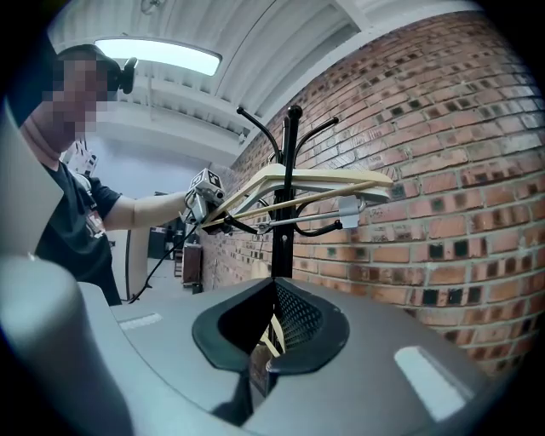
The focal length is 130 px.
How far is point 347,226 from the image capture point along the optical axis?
0.168m

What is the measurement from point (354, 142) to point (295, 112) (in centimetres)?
43.0

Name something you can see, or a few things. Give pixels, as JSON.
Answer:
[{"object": "rack", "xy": [289, 197]}, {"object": "hanger", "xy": [324, 180]}]

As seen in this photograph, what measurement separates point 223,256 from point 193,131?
168.2 cm

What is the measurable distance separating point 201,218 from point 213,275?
1.936m

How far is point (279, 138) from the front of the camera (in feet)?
2.865

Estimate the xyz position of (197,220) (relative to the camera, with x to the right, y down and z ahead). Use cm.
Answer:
(-20.8, 0.7, 31.5)

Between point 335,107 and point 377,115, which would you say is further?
point 335,107

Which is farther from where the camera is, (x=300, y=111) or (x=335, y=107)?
(x=335, y=107)

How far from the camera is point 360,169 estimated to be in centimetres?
39.7

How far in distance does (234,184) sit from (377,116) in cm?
153.3

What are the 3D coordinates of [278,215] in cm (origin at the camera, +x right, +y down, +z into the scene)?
(1.0, -0.5, 28.3)

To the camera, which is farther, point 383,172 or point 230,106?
point 230,106

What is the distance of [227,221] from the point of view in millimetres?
250

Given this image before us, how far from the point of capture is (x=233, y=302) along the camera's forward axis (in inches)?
2.37

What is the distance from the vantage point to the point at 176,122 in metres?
1.195

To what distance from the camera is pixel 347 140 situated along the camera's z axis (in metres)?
0.444

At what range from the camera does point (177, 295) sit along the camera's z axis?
2010mm
